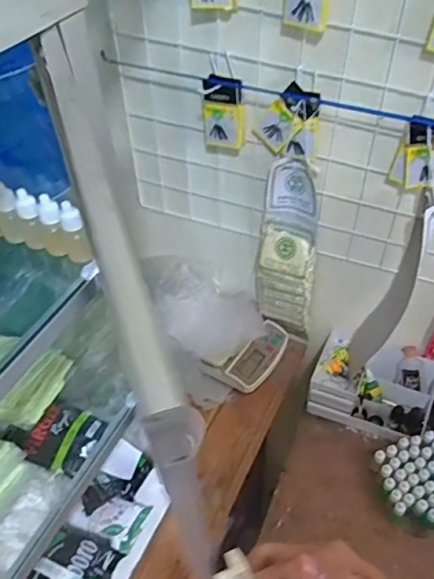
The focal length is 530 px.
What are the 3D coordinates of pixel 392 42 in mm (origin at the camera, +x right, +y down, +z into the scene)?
(219, -298, 675)

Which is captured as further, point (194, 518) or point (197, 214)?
point (197, 214)

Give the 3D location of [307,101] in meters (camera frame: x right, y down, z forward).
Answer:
(0.124, -0.243, 0.735)

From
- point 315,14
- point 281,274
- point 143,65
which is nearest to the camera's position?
point 315,14

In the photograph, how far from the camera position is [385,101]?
0.72 m

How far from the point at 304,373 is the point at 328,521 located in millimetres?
289

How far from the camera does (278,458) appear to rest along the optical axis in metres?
1.14

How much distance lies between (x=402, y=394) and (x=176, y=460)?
45.2cm

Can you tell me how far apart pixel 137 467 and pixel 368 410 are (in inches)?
17.51

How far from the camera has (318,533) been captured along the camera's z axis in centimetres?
83.6

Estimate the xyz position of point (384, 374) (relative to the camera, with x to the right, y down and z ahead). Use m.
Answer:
(0.329, 0.166, 0.992)

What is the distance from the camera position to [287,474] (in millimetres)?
903

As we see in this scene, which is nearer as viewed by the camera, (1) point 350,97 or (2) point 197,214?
(1) point 350,97

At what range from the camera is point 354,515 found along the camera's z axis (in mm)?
848

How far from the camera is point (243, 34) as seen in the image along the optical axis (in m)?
0.74

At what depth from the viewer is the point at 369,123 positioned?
29.52 inches

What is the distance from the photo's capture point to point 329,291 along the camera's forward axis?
949 mm

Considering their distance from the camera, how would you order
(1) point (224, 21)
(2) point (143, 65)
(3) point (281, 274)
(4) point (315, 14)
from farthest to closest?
(3) point (281, 274)
(2) point (143, 65)
(1) point (224, 21)
(4) point (315, 14)

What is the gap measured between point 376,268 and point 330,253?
82 millimetres

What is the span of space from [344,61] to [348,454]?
63.3 cm

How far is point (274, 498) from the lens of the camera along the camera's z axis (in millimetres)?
876

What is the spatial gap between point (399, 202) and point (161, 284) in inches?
17.85

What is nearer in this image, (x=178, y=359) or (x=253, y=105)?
(x=253, y=105)
